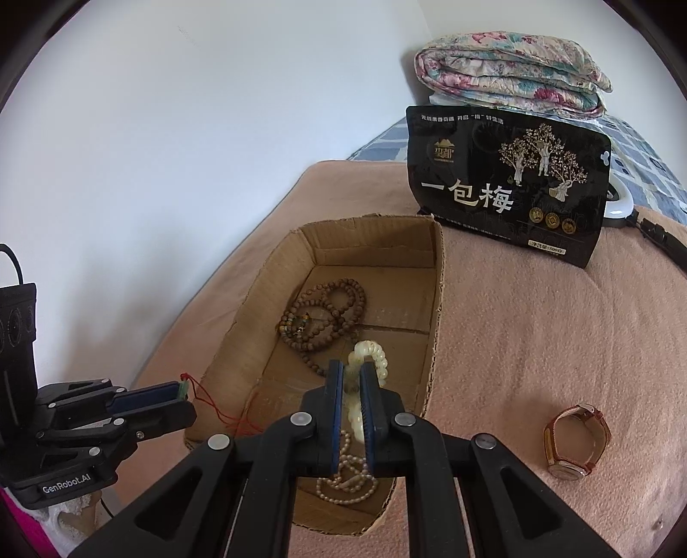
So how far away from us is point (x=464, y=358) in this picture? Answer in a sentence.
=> The distance from the camera to point (x=464, y=358) is 0.203 m.
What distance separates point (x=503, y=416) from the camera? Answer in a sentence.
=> From the viewpoint of this photo, point (x=503, y=416) is 0.161 m away.
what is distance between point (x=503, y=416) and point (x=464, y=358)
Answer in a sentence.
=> From point (x=503, y=416) to point (x=464, y=358) it is 0.061 m.
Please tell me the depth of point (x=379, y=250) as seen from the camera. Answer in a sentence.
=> Relative to the camera, point (x=379, y=250) sits at a depth of 0.281 m.
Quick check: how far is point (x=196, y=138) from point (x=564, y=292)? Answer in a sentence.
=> As the crow flies, point (x=196, y=138) to point (x=564, y=292) is 0.543 m.
